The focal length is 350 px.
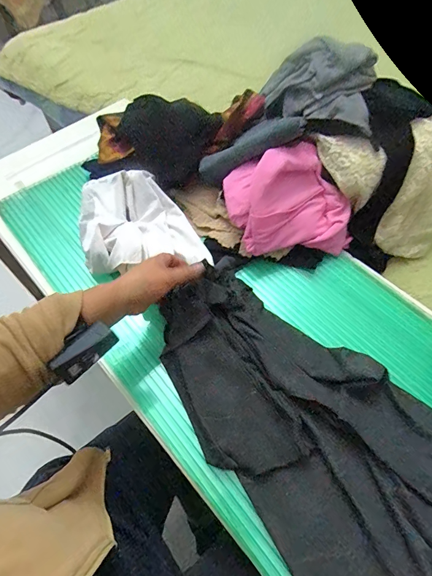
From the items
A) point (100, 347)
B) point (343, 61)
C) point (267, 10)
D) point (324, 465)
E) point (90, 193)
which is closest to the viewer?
point (100, 347)

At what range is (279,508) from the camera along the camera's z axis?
0.416 meters

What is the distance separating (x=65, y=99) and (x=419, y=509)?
1.209m

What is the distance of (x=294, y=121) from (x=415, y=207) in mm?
259

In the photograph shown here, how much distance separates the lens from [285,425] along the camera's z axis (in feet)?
1.434

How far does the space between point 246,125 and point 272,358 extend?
0.429 m

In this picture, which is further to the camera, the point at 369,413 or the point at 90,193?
the point at 90,193

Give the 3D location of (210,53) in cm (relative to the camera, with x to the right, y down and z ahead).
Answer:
(-1.7, -69.4, 103.4)

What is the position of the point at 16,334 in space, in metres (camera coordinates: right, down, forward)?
(-0.204, 0.048, 0.357)

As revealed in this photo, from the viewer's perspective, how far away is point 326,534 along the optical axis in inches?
15.85

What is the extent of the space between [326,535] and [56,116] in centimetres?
128.0

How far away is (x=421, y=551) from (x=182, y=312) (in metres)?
0.390

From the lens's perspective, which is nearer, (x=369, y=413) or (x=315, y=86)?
(x=369, y=413)

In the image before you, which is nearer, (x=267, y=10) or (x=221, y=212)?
(x=221, y=212)

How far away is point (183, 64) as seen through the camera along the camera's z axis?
3.346 ft

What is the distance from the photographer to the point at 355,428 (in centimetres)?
43.8

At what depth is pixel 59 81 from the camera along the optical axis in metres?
1.036

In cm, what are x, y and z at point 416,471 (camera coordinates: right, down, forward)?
(24.0, 21.9, 41.7)

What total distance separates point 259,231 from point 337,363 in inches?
8.95

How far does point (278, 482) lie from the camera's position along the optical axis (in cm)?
42.3

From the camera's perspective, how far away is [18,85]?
1.161 metres

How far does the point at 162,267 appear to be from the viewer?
48.0 cm

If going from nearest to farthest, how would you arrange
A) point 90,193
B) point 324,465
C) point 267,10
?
point 324,465, point 90,193, point 267,10
